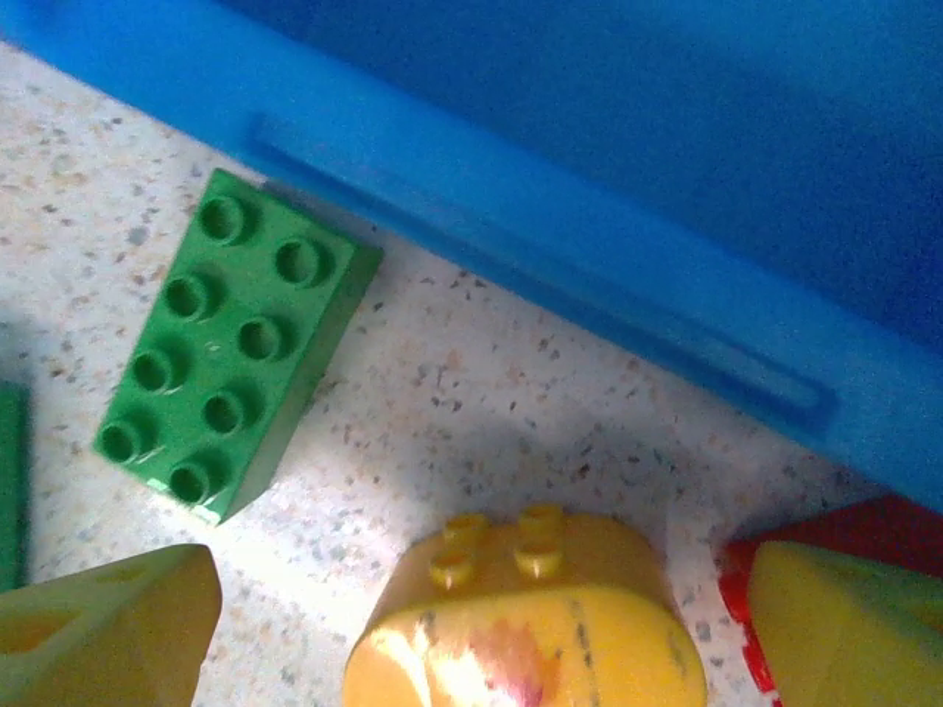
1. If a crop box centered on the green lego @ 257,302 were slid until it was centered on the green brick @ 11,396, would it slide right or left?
left
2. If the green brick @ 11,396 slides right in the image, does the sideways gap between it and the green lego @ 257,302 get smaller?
yes
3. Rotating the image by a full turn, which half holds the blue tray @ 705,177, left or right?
right
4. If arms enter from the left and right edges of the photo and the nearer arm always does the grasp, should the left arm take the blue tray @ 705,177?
no
